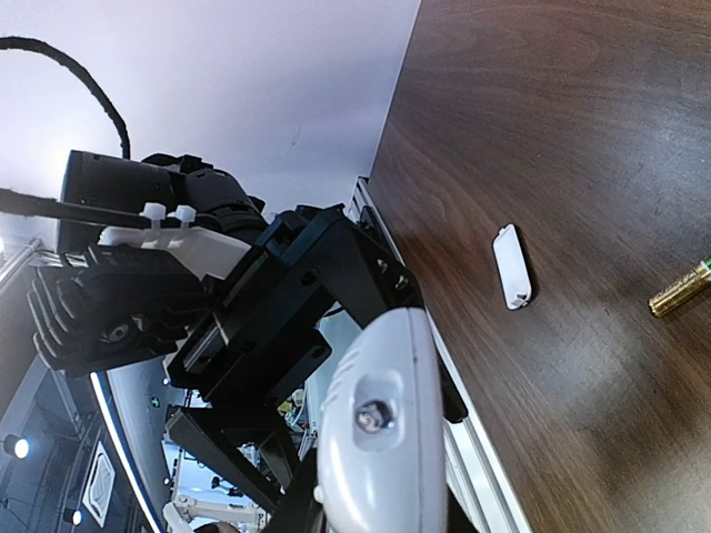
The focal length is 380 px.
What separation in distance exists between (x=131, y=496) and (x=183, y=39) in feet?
18.213

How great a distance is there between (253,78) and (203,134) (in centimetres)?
14.1

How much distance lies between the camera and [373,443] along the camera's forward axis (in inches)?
1.87

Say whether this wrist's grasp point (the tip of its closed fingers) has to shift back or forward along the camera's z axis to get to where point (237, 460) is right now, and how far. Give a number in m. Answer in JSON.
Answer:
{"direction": "forward", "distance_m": 0.047}

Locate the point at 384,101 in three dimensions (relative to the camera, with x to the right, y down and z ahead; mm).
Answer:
(43, -293, 637)

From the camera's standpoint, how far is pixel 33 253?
0.642 metres

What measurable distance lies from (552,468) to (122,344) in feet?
0.751

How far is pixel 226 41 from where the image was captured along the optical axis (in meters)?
0.540

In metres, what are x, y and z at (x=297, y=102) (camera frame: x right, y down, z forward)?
(-0.113, -0.286, 0.621)

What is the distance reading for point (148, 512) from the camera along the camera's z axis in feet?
12.207

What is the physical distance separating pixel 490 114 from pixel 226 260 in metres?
0.265

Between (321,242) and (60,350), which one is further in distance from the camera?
(321,242)

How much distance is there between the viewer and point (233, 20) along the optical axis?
523 millimetres

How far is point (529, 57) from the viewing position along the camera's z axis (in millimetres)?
252

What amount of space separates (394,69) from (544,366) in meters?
0.569

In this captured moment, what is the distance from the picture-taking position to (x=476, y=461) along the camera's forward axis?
257 millimetres

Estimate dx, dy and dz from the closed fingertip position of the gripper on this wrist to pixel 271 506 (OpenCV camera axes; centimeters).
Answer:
(-3.8, 4.6, 3.8)

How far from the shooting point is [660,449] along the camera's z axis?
0.396 ft

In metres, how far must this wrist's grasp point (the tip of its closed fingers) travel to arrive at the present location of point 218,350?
0.094

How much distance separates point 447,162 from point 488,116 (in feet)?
0.267

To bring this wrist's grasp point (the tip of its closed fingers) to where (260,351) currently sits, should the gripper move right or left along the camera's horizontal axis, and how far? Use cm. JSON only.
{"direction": "left", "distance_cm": 4.4}

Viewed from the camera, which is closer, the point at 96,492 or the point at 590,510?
the point at 590,510

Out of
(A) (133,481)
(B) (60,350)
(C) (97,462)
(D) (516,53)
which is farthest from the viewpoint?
(A) (133,481)

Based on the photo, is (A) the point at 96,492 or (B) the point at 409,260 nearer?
(B) the point at 409,260

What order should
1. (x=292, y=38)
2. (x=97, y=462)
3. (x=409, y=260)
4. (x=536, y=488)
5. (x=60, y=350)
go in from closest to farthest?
(x=60, y=350) → (x=536, y=488) → (x=409, y=260) → (x=292, y=38) → (x=97, y=462)

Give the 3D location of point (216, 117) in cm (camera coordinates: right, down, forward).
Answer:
(-26.3, -26.7, 61.4)

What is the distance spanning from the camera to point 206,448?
139 millimetres
